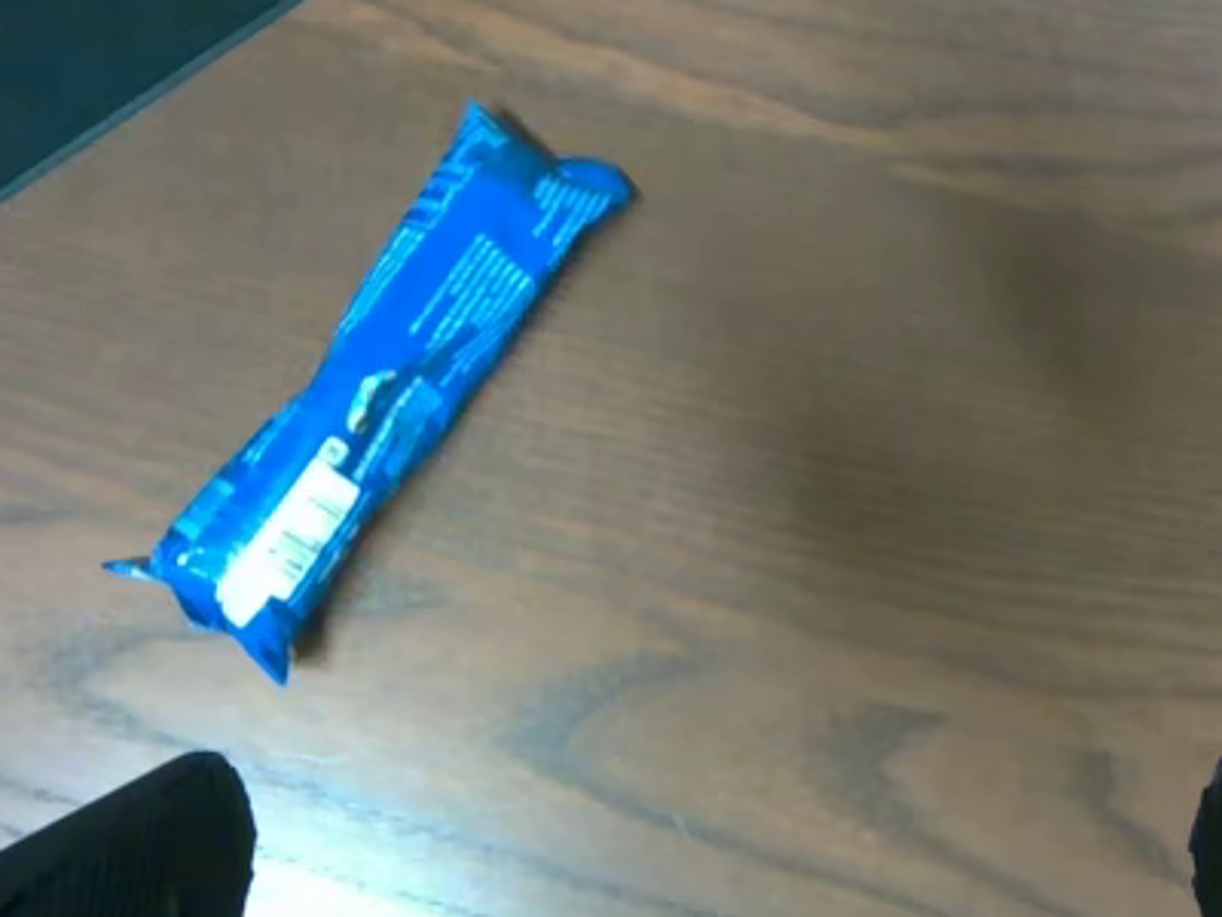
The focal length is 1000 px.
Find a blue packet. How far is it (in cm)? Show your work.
Location: (252, 548)
Edges: (196, 623), (538, 147)
Apparent span = sqrt((538 - 196)^2 + (623 - 147)^2) = 586 px
Actual span: about 16.8 cm
Distance from the camera = focal length * actual span / apparent span = 1000 * 16.8 / 586 = 28.7 cm
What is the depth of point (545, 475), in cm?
31.5
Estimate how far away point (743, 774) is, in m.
0.30
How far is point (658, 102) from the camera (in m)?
0.35
